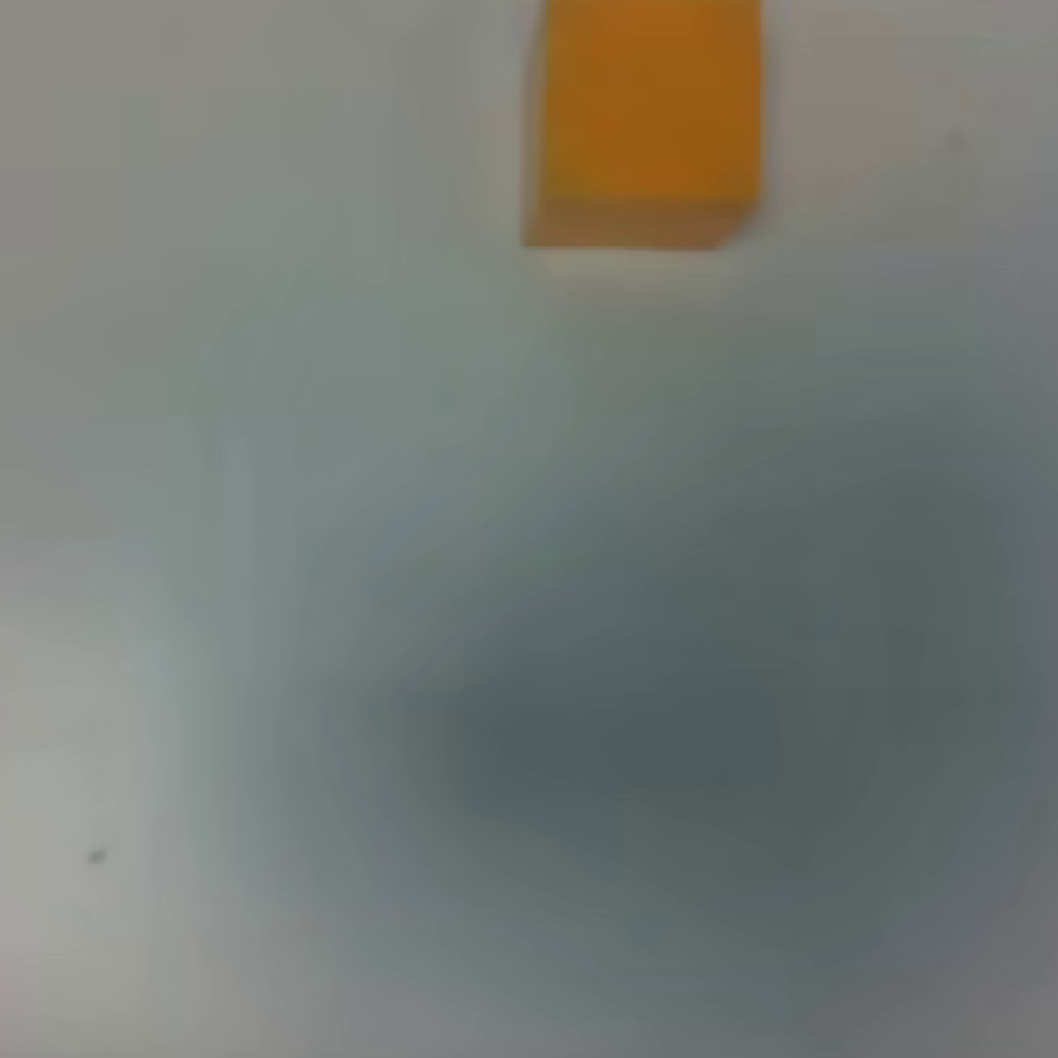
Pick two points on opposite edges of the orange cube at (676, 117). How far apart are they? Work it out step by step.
True size ≈ 4.3 cm
Edge pixels: (531, 114), (760, 119)
Size in the image = sqrt((760 - 531)^2 + (119 - 114)^2) = 229 px
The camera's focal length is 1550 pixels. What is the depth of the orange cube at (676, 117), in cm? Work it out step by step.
Depth = focal length * true size / size in the image = 1550 * 4.3 / 229 = 29.1 cm
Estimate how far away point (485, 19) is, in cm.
33.1
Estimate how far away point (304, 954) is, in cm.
30.9
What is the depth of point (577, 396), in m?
0.32
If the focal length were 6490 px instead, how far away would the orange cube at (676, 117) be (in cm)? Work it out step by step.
Depth = focal length * true size / size in the image = 6490 * 4.3 / 229 = 121.9 cm
